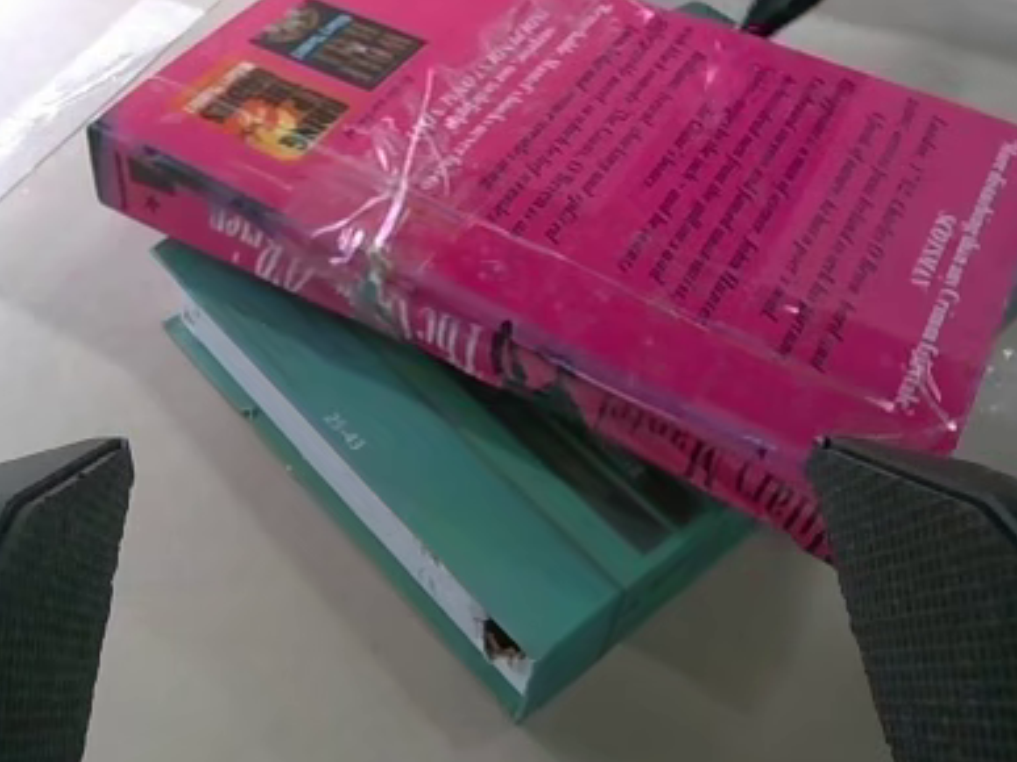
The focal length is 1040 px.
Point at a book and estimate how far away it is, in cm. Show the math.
Position in the image: (579, 169)
Edge pixels: (167, 63), (985, 358)
Span in the image = sqrt((985 - 167)^2 + (358 - 63)^2) = 870 px
Real span ≈ 23.0 cm
Distance from the camera = focal length * real span / span in the image = 1040 * 23.0 / 870 = 27.5 cm
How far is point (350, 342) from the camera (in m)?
0.270
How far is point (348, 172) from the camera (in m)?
0.271
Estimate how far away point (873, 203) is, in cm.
26.9
